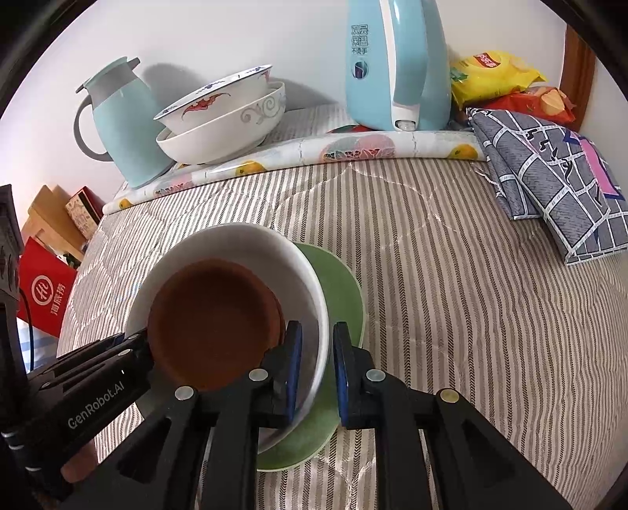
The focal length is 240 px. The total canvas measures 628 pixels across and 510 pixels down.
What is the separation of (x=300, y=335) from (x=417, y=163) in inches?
8.87

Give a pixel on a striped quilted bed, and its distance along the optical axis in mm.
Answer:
(451,274), 166 mm

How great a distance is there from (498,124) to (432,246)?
15.4 cm

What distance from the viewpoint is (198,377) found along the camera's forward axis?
103 millimetres

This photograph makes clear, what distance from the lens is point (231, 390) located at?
68 millimetres

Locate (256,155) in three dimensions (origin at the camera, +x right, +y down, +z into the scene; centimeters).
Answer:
(-7.1, -12.8, 25.0)

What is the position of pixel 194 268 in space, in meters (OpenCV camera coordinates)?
(-0.067, 0.001, 0.120)

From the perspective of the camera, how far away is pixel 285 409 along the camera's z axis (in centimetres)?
6.5

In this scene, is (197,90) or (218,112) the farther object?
(197,90)

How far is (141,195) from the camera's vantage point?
28.5 cm

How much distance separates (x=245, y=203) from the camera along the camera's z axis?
244 millimetres

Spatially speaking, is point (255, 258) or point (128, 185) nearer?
point (255, 258)

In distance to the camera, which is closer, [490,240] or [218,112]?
[490,240]

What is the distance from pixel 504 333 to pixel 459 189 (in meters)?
0.146

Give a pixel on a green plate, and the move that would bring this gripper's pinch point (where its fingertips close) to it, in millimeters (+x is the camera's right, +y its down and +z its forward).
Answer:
(341, 290), offset (12, -23, 8)

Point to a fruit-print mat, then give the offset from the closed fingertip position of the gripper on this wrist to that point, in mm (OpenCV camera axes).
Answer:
[353, 153], offset (35, -155, 103)

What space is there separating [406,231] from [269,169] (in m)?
0.164

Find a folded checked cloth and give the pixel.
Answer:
(550, 188)

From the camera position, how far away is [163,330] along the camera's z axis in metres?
0.105

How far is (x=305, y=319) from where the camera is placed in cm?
11.1

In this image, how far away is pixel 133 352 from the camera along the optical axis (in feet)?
0.281
